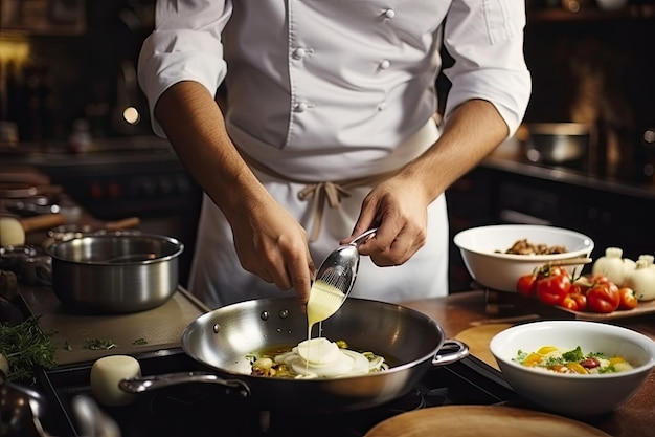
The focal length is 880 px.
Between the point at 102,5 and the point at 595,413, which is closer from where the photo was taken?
the point at 595,413

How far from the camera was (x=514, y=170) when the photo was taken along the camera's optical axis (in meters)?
3.52

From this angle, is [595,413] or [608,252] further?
[608,252]

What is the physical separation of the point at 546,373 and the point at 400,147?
2.62 ft

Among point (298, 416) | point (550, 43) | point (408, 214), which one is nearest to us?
point (298, 416)

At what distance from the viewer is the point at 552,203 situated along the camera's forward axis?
3.30 meters

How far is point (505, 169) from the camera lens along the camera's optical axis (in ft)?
11.6

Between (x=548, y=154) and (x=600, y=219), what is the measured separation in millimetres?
559

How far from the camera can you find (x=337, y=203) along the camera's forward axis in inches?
66.4

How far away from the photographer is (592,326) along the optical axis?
46.9 inches

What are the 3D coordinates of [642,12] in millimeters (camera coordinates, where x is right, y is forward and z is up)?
(1186, 3303, 775)

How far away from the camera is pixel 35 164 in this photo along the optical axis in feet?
11.9

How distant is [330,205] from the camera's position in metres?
1.70

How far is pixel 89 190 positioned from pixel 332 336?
8.53 feet

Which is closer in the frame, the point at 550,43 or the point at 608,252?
the point at 608,252

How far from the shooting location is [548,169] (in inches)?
137

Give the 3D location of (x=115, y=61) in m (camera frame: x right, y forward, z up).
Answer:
(-1.07, 4.44, 0.79)

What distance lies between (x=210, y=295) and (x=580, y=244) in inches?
28.9

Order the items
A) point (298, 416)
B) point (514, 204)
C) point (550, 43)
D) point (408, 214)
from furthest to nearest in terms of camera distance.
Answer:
point (550, 43)
point (514, 204)
point (408, 214)
point (298, 416)

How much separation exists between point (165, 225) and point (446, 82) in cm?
155

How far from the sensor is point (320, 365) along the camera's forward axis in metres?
1.08

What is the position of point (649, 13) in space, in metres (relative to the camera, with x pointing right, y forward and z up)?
(1.20, 3.29, 0.77)

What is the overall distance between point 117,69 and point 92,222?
2.43m
